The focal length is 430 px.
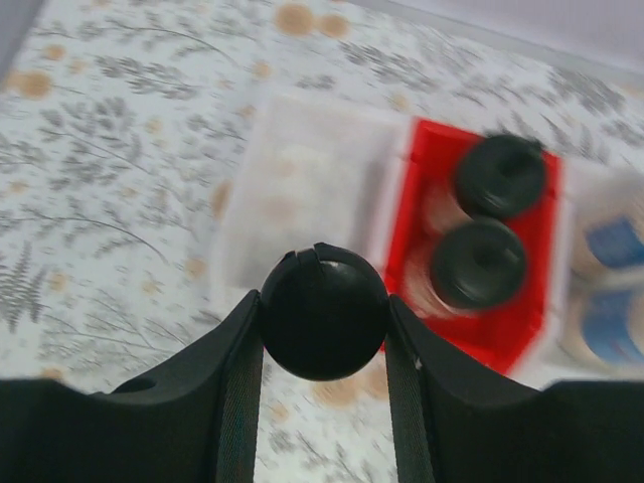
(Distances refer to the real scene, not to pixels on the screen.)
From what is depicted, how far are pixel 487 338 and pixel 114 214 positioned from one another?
0.340 metres

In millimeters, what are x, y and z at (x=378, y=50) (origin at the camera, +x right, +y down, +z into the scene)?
(58, -193, 437)

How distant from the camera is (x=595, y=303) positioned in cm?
32.8

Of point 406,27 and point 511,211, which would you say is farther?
point 406,27

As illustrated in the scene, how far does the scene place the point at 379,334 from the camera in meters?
0.131

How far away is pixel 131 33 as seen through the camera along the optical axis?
431 millimetres

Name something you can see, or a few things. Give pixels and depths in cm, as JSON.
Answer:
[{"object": "red bin", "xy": [509, 332], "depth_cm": 32.6}, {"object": "white tray", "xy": [298, 181], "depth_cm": 40.0}, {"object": "black-capped bottle", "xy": [323, 326], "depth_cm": 13.0}]

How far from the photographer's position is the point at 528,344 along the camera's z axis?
30.8cm

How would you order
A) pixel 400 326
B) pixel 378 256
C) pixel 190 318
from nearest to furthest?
pixel 400 326 → pixel 378 256 → pixel 190 318

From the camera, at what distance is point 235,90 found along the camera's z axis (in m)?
0.421

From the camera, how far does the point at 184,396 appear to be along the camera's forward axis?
0.065 metres

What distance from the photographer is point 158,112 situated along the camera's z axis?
1.356 feet

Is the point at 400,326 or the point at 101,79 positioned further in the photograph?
the point at 101,79

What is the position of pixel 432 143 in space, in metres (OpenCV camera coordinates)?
(0.087, -0.077, 0.338)

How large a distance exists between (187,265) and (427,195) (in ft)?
0.696

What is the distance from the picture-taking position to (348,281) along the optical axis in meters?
0.130

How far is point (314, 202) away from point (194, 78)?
0.560ft

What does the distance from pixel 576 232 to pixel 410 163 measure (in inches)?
6.66
